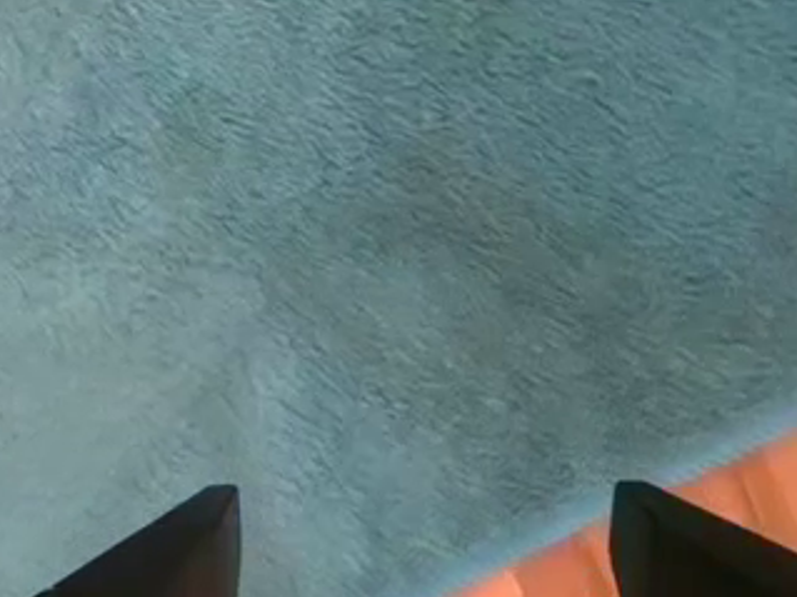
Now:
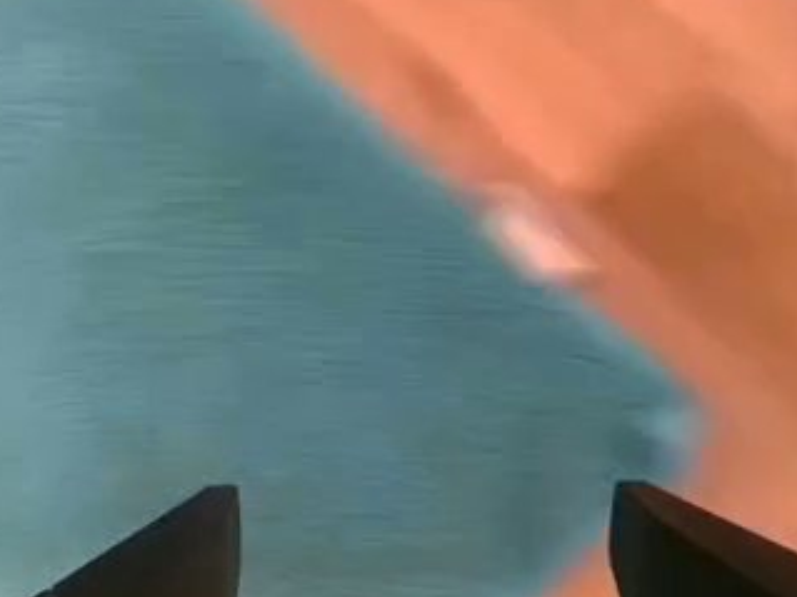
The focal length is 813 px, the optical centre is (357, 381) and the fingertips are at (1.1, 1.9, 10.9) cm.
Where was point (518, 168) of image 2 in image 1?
out of view
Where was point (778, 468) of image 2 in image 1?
out of view
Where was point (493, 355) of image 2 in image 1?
out of view
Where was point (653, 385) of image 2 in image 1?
out of view
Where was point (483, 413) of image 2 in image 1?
out of view
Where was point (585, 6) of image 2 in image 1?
out of view
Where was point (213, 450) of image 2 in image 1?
[511, 177]
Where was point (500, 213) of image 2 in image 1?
out of view
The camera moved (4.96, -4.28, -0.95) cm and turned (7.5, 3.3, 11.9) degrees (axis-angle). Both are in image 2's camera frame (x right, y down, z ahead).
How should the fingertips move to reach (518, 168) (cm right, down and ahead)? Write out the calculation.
In image 1: out of view, so can't triangulate
Depth ~ 18.5 cm
Right of the camera = (x - centre x) * depth / focal length = (518 - 357) * 18.5 / 813 = 3.7 cm
Down from the camera = (y - centre y) * depth / focal length = (168 - 381) * 18.5 / 813 = -4.8 cm
From the fingertips = (right, down, depth) - fingertips = (3.7, -4.8, 18.5) - (1.1, 1.9, 10.9) = (2.6, -6.7, 7.6) cm
Between the fingers? no
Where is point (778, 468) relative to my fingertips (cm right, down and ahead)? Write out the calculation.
In image 1: out of view, so can't triangulate
Depth ~ 15.9 cm
Right of the camera = (x - centre x) * depth / focal length = (778 - 357) * 15.9 / 813 = 8.2 cm
Down from the camera = (y - centre y) * depth / focal length = (468 - 381) * 15.9 / 813 = 1.7 cm
From the fingertips = (right, down, depth) - fingertips = (8.2, 1.7, 15.9) - (1.1, 1.9, 10.9) = (7.1, -0.2, 5.0) cm
Between the fingers? no
